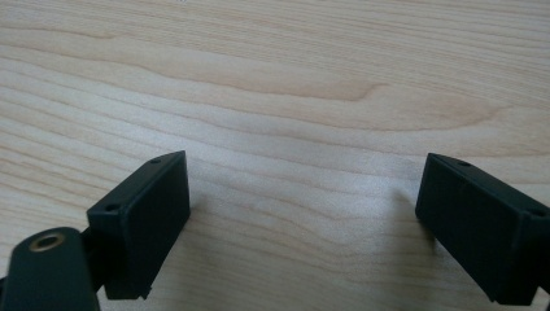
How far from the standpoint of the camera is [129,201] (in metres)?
0.066

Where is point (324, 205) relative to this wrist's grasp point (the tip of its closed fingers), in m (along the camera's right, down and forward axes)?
(0.015, 0.018, 0.023)

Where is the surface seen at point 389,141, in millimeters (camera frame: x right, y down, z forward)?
(59, -7, 145)

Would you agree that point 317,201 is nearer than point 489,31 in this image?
Yes

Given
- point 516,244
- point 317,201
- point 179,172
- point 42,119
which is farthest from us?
point 42,119

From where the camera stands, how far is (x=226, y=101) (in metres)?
0.156

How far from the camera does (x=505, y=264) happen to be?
6.6cm

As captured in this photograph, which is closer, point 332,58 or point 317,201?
point 317,201

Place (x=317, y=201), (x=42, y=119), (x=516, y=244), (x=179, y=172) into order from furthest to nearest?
(x=42, y=119)
(x=317, y=201)
(x=179, y=172)
(x=516, y=244)

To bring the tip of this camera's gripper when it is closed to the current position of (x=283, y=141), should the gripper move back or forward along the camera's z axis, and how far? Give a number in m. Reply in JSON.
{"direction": "forward", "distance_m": 0.035}

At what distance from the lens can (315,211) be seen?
0.442 feet

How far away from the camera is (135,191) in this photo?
7.1 cm

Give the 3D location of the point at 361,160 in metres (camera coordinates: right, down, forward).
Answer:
(0.044, 0.002, 0.143)

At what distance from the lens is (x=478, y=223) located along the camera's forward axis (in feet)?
0.244

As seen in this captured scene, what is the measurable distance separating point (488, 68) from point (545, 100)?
3.2 centimetres

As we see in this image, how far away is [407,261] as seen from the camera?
126 millimetres

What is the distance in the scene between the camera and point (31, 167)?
0.148 metres

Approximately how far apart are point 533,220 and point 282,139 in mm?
104

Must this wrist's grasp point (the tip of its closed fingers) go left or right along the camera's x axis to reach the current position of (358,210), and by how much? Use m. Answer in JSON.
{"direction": "right", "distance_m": 0.031}

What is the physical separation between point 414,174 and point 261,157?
0.077 m

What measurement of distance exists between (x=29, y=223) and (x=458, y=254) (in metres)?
0.184

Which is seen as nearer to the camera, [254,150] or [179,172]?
[179,172]

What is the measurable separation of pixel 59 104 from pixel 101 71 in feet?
0.098

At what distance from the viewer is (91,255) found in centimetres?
6.2

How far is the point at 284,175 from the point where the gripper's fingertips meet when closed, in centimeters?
2.9

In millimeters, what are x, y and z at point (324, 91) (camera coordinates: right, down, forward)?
(28, -35, 156)
